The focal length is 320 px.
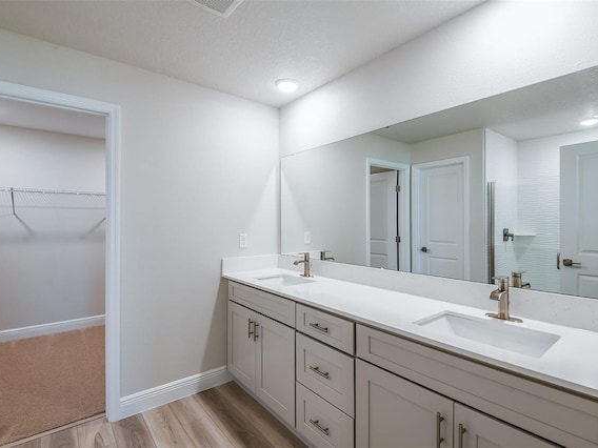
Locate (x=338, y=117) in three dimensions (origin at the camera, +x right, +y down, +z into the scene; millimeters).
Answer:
(288, -774, 2304)

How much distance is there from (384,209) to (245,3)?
1364 mm

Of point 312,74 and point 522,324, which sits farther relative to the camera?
point 312,74

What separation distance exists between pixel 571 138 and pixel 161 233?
2345mm

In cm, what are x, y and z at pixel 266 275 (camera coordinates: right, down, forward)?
(-25, 41, 253)

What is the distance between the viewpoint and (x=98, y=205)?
3866 millimetres

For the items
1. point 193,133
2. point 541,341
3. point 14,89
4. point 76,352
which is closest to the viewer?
point 541,341

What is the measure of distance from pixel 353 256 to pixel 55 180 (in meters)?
3.47

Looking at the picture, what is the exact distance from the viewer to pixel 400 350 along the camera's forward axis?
125 cm

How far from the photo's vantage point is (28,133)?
137 inches

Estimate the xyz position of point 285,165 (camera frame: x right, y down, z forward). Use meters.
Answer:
(-0.11, -0.51, 2.80)

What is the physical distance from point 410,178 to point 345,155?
0.56 metres

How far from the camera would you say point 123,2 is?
154 centimetres

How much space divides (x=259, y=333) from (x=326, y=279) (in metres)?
0.62

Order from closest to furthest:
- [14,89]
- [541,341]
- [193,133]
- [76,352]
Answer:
[541,341], [14,89], [193,133], [76,352]

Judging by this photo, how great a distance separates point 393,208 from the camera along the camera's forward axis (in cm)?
201

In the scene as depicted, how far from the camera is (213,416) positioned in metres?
2.09

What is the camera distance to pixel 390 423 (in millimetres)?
1292

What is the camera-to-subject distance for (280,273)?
8.48 ft

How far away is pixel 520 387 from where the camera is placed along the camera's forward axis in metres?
0.93

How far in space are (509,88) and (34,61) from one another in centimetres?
252

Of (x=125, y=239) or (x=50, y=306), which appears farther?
(x=50, y=306)

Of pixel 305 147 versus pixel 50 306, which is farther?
pixel 50 306
